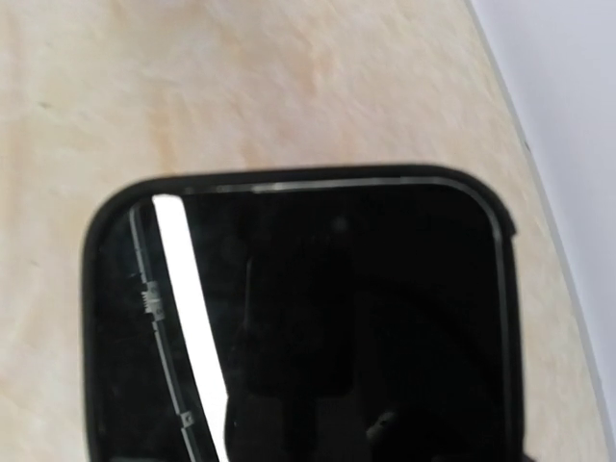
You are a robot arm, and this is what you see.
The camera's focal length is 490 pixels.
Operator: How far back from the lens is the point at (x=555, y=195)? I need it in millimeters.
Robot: around 449 mm
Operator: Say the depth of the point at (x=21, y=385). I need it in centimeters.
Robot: around 20.2 cm
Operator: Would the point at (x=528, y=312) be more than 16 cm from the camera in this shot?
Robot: yes
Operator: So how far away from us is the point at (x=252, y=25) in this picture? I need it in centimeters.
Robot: around 32.0 cm
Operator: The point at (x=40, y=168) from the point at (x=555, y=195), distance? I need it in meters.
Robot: around 0.439 m
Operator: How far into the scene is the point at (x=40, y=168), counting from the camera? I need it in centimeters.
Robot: around 23.2 cm
